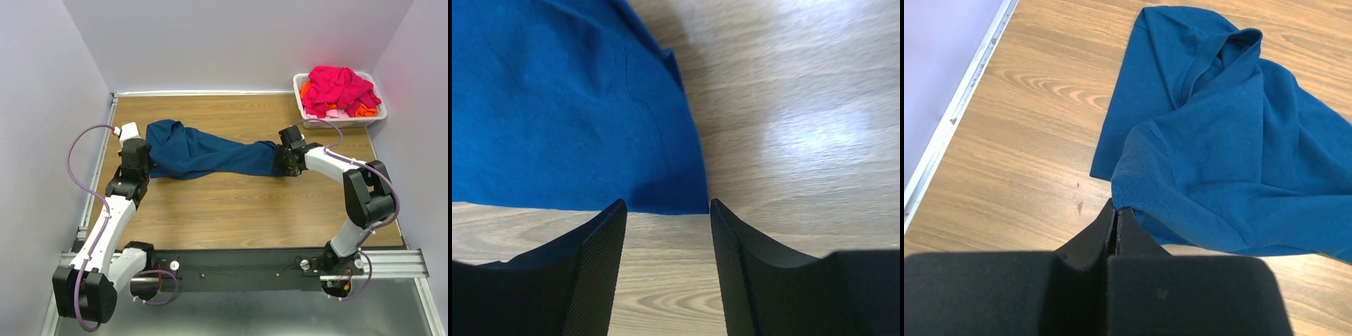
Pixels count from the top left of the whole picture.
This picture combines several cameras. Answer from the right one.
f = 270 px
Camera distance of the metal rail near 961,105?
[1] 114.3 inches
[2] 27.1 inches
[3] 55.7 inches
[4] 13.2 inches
4
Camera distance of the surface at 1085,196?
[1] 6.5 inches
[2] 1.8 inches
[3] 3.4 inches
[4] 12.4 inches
4
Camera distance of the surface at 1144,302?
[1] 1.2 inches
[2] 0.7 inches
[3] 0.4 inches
1
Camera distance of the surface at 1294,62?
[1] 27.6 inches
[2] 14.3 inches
2
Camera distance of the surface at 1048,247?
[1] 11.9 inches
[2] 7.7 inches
1
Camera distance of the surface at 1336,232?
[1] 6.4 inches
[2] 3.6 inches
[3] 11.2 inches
3
